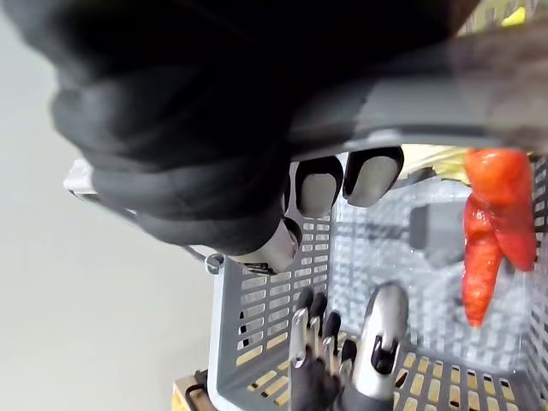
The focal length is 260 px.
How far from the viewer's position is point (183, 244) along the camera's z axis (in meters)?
0.075

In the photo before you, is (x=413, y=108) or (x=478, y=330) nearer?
(x=413, y=108)

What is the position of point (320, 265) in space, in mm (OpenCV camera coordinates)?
(81, 74, 389)

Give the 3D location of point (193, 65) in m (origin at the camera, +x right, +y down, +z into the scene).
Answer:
(-0.013, -0.026, 0.044)

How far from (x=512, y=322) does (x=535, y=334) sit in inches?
1.01

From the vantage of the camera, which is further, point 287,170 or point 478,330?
point 478,330

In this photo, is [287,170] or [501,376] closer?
[287,170]

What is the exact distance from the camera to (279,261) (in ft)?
0.341

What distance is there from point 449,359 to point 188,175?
1.241ft

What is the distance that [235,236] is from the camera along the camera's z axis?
0.244ft

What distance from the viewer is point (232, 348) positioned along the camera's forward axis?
0.281 metres

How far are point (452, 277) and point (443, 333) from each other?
6.8 cm

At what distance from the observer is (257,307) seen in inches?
12.04

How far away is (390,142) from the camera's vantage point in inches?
2.66

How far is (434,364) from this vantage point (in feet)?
0.963

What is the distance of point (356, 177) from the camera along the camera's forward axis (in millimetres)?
99

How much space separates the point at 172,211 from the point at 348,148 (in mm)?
50

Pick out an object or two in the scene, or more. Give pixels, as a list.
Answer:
- carrot (489, 230)
